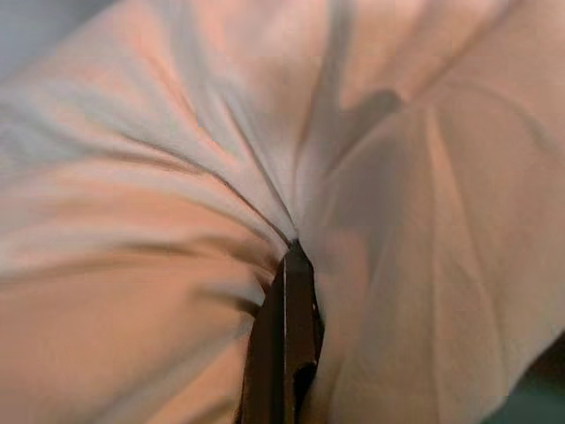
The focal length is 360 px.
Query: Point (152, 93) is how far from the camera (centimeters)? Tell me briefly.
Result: Roughly 9.6 centimetres from the viewpoint.
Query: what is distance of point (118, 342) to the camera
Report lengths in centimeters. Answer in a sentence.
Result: Its depth is about 7.2 centimetres.
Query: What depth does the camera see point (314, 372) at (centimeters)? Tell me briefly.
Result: Roughly 6.5 centimetres.
